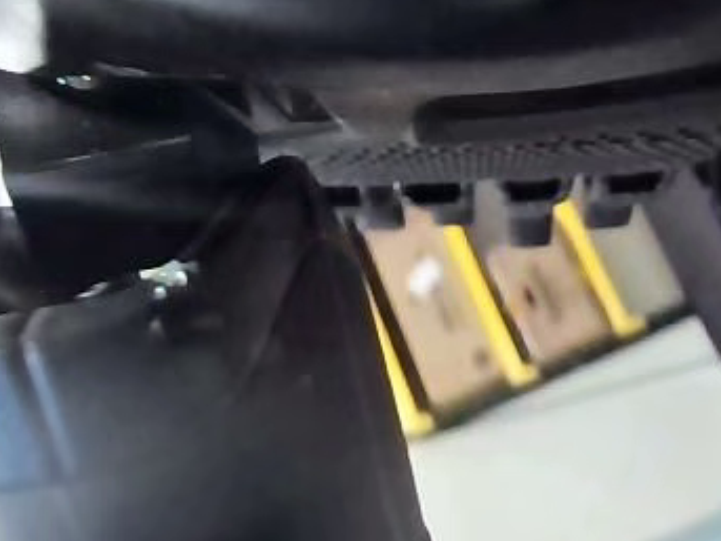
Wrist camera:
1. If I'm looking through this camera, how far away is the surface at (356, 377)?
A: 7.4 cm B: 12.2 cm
A: 7.4 cm
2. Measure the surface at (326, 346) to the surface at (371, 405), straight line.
1.1 cm
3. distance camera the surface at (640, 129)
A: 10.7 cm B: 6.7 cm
B: 6.7 cm
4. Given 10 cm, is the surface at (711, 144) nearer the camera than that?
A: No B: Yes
B: Yes
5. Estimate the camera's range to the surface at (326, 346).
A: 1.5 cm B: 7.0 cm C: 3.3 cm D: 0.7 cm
B: 7.0 cm
